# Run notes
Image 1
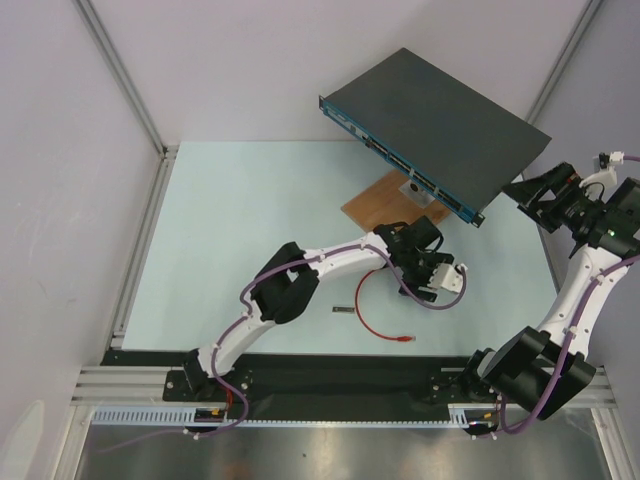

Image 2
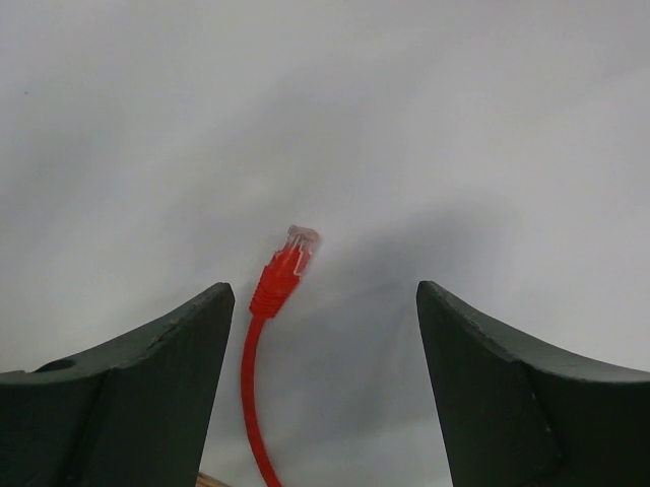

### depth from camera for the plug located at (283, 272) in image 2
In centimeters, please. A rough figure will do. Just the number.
16

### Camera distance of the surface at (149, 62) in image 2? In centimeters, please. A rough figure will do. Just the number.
16

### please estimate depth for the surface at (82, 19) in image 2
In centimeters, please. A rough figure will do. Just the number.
17

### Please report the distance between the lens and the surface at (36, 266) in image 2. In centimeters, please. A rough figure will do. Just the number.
19

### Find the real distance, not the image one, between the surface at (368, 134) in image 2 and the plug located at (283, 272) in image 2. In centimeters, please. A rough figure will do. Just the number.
6

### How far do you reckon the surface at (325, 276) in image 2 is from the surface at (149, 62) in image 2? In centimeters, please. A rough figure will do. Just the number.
12

